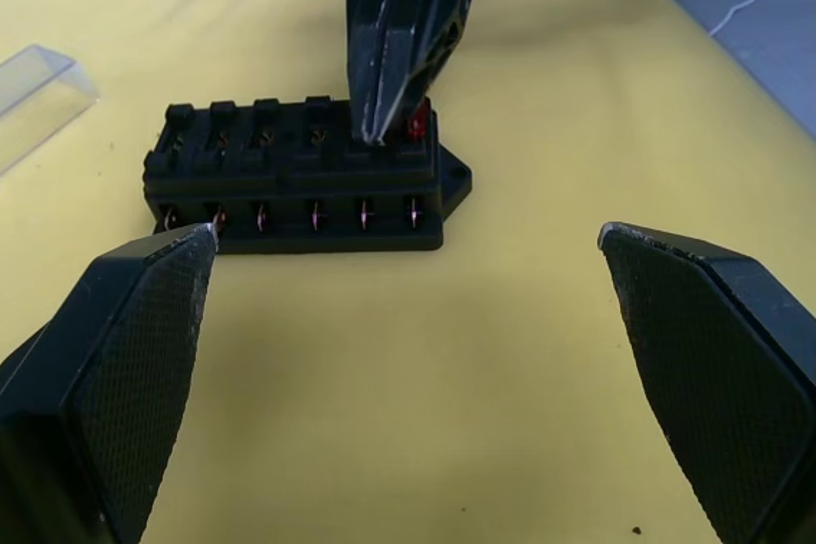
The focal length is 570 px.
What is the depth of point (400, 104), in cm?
14.7
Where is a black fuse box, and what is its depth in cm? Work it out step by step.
Pixel: (274, 170)
Endpoints: (144, 175), (471, 175)
Span in the image = 471 - 144 = 327 px
True span ≈ 9.7 cm
Distance = focal length * true span / span in the image = 570 * 9.7 / 327 = 16.9 cm
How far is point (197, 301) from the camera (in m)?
0.095
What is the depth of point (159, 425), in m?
0.075
